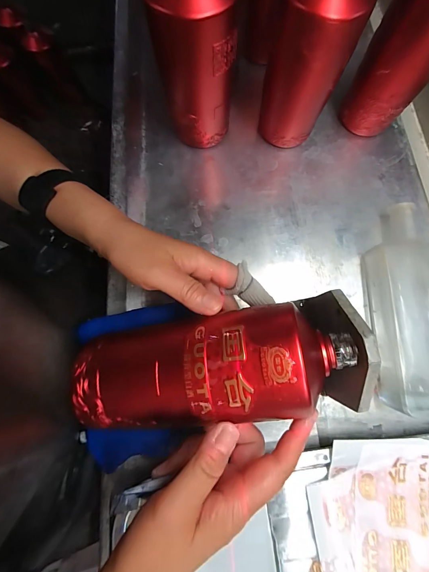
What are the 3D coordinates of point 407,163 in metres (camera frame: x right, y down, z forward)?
(0.279, -0.180, 0.368)

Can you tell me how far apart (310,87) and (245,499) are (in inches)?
14.32

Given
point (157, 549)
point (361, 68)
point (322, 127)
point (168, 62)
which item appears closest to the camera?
point (157, 549)

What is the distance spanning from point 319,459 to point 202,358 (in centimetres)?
18.6

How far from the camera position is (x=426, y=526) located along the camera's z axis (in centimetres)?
30.1

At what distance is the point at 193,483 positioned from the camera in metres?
0.200

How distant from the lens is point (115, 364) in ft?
0.812

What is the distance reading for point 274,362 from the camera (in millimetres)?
197

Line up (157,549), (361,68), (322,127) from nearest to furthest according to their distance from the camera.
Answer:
(157,549) < (361,68) < (322,127)

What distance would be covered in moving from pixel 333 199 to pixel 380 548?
0.368 meters

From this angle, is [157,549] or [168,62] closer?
[157,549]

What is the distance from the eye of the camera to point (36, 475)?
23.0 centimetres

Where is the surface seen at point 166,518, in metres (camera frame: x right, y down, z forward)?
(-0.026, 0.132, 0.194)

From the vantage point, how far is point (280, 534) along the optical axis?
1.014 feet

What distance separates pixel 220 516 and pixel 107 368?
0.412 feet

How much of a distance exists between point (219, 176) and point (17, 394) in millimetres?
303

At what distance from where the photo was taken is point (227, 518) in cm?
20.5

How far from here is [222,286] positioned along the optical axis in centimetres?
25.9

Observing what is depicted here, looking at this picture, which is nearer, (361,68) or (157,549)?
(157,549)

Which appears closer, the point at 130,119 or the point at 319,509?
the point at 319,509

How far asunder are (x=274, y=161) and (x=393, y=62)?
17.0 cm

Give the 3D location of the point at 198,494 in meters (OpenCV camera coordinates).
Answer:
(-0.008, 0.123, 0.199)

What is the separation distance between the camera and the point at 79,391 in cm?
24.0
